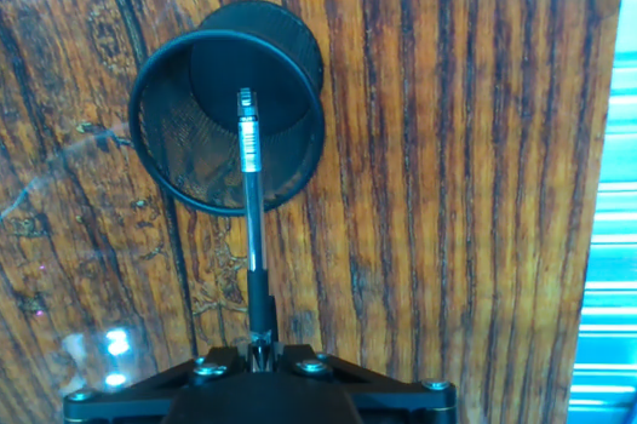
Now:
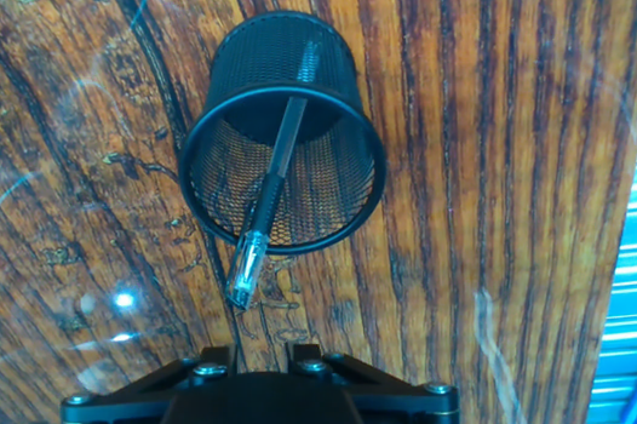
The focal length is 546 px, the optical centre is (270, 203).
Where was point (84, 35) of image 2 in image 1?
[71, 0]
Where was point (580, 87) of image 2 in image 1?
[538, 101]
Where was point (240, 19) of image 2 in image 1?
[216, 4]
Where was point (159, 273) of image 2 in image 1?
[121, 258]
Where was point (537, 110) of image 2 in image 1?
[495, 121]
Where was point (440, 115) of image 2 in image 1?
[400, 116]
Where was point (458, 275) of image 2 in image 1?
[419, 295]
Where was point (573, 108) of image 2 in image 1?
[531, 122]
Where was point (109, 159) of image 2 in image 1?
[82, 128]
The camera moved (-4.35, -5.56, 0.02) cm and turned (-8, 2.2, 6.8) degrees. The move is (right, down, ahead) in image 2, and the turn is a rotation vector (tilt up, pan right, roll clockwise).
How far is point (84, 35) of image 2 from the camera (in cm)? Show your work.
Same point in image 1: (71, 0)
Lens distortion: small
Corrected for the turn = (71, 0) rotated by (8, -2.2, -6.8) degrees = (4, -67)
Shift in y = -67 - 35 = -102 px
Pixels from centre = -67 - 203 = -270 px
Depth = (focal length × move down - pixels from centre × move ahead) / shift = (546 × (-5.56) - (-270) × 0.02) / (-102) = (-3035.76 - (-5.4)) / (-102) = -3030.36 / (-102) = 29.7 cm
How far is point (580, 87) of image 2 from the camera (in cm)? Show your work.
Same point in image 1: (538, 101)
Lens distortion: small
Corrected for the turn = (538, 101) rotated by (8, -2.2, -6.8) degrees = (504, -9)
Shift in y = -9 - 87 = -96 px
Pixels from centre = -9 - 203 = -212 px
Depth = (focal length × move down - pixels from centre × move ahead) / shift = (546 × (-5.56) - (-212) × 0.02) / (-96) = (-3035.76 - (-4.24)) / (-96) = -3031.52 / (-96) = 31.6 cm
